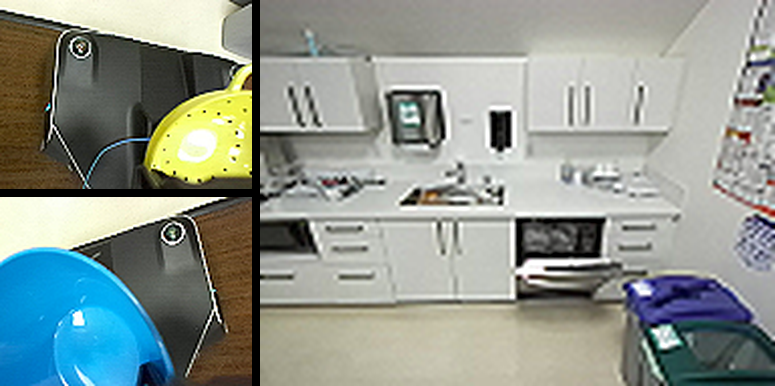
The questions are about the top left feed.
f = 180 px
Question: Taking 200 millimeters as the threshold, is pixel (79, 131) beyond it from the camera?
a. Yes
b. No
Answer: a

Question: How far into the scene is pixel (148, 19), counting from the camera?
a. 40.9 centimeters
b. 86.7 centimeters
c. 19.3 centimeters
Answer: b

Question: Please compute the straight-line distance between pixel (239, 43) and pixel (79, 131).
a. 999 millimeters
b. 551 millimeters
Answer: a

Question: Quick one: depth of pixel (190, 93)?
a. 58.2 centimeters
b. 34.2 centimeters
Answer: a

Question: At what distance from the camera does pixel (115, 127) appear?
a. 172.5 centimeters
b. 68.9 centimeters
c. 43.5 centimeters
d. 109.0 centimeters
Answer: c

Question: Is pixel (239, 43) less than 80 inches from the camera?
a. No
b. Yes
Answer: b

